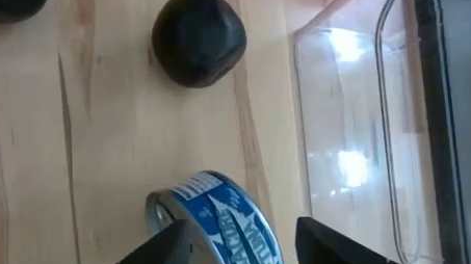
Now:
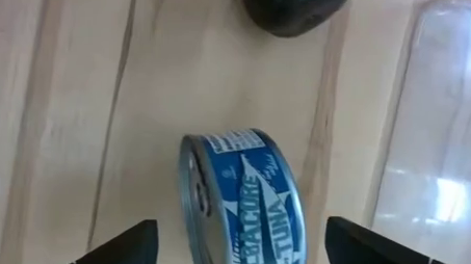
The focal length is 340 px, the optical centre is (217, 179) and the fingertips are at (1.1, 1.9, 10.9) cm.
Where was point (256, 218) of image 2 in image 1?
[238, 241]
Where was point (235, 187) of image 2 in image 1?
[214, 222]
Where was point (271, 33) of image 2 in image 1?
[193, 87]
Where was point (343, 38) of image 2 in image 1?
[246, 75]
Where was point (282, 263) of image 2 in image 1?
out of view
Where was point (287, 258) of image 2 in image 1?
[269, 263]
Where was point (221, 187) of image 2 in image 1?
[203, 226]
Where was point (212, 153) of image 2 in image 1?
[184, 201]
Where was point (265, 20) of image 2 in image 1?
[188, 79]
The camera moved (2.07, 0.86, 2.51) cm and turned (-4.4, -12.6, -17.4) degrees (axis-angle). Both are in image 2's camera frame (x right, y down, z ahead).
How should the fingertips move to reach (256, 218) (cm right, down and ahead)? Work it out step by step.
Same point in image 1: (238, 241)
Lens distortion: small
Without the rotation = (238, 241) rotated by (4.4, 12.6, 17.4) degrees = (297, 231)
Disparity in x = 297 − 256 = 41 px
Pixels from centre = 297 − 217 = 80 px
Depth = (focal length × move right − pixels from centre × move ahead) ÷ disparity = (340 × 2.07 − 80 × 2.51) ÷ 41 = (703.8 − 200.8) ÷ 41 = 503 ÷ 41 = 12.3 cm
Right of the camera = (x − centre x) × depth ÷ focal length = (256 − 217) × 12.3 ÷ 340 = 1.4 cm
Down from the camera = (y − centre y) × depth ÷ focal length = (218 − 179) × 12.3 ÷ 340 = 1.4 cm
Offset = (right, down, depth) − fingertips = (1.4, 1.4, 12.3) − (1.1, 1.9, 10.9) = (0.3, -0.5, 1.4) cm
Between the fingers? maybe
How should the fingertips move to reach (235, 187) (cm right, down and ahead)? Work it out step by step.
Same point in image 1: (214, 222)
Lens distortion: small
Without the rotation = (214, 222) rotated by (4.4, 12.6, 17.4) degrees = (279, 205)
Disparity in x = 279 − 235 = 44 px
Pixels from centre = 279 − 217 = 62 px
Depth = (focal length × move right − pixels from centre × move ahead) ÷ disparity = (340 × 2.07 − 62 × 2.51) ÷ 44 = (703.8 − 155.62) ÷ 44 = 548.18 ÷ 44 = 12.5 cm
Right of the camera = (x − centre x) × depth ÷ focal length = (235 − 217) × 12.5 ÷ 340 = 0.7 cm
Down from the camera = (y − centre y) × depth ÷ focal length = (187 − 179) × 12.5 ÷ 340 = 0.3 cm
Offset = (right, down, depth) − fingertips = (0.7, 0.3, 12.5) − (1.1, 1.9, 10.9) = (-0.4, -1.6, 1.6) cm
Between the fingers? no
